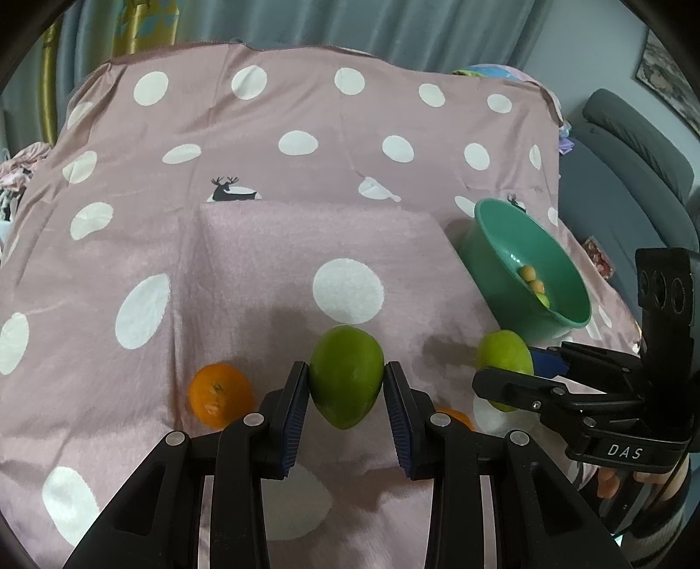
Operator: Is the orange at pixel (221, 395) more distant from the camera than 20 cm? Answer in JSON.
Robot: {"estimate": false}
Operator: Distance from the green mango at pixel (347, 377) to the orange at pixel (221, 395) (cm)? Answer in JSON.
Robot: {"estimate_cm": 8.9}
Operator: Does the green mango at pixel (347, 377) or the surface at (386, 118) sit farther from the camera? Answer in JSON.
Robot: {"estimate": "surface at (386, 118)"}
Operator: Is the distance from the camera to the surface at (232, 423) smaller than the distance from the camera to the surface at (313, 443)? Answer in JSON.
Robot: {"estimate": true}
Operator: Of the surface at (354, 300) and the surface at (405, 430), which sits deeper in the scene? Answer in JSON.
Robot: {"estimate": "surface at (354, 300)"}
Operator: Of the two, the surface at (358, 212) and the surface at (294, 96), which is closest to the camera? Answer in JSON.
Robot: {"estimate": "surface at (358, 212)"}
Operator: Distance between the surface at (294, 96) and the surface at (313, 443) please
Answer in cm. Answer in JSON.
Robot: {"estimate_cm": 54.4}
